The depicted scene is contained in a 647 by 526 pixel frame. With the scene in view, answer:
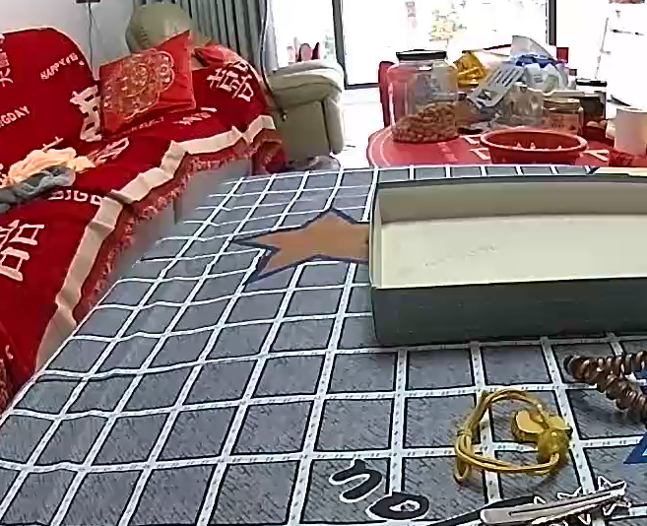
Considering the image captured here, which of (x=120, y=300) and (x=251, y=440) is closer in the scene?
(x=251, y=440)

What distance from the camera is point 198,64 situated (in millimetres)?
2719

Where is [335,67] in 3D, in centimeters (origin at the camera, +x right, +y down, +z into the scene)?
(2.8, -101.7, 304.7)

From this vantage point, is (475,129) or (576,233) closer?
(576,233)

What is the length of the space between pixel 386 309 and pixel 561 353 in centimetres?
9.6

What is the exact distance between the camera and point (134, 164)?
5.096ft

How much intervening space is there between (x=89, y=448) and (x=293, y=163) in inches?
100.38

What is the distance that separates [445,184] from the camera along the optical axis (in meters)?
0.498

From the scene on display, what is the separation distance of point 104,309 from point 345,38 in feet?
15.458

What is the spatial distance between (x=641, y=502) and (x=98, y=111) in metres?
2.397

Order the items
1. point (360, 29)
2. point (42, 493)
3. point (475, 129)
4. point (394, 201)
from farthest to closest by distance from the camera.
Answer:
point (360, 29) → point (475, 129) → point (394, 201) → point (42, 493)

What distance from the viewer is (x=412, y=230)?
48.4 centimetres

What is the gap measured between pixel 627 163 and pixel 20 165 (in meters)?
1.438

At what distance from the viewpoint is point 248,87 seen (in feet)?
7.637

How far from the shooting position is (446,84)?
1.555 meters

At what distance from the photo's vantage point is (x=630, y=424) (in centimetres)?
24.0

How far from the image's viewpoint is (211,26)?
3.367 metres

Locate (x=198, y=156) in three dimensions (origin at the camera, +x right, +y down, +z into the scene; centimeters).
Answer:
(-38.6, -33.6, 182.9)

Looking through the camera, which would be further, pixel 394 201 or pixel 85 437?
pixel 394 201

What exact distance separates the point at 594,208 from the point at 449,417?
1.002ft

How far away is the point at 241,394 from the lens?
1.007 ft

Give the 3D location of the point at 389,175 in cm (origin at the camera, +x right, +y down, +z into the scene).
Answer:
(6.9, -9.5, 65.6)

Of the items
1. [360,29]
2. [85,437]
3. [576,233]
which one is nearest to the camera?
[85,437]
